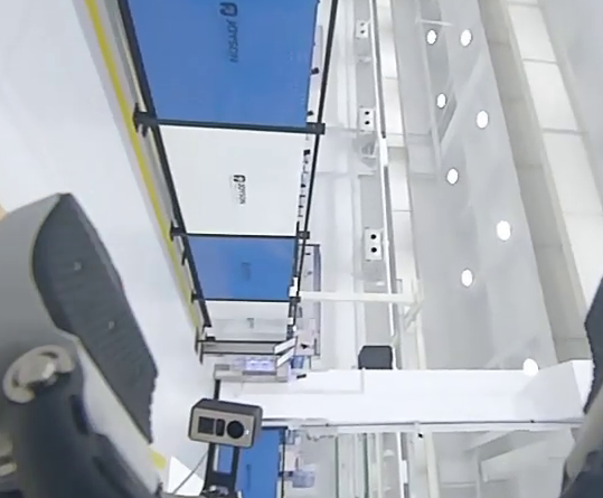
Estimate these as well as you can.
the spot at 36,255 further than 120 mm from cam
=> No.
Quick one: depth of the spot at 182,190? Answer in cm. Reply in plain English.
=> In this image, the depth of the spot at 182,190 is roughly 389.6 cm.
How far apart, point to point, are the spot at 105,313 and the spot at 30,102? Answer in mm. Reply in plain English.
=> The Euclidean distance from the spot at 105,313 to the spot at 30,102 measures 2215 mm.
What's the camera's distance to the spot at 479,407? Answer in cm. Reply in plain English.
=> The distance between the lens and the spot at 479,407 is 576.7 cm.
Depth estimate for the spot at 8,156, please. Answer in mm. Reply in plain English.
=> In camera coordinates, the spot at 8,156 has a depth of 1911 mm.
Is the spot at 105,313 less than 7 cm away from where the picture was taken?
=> No.
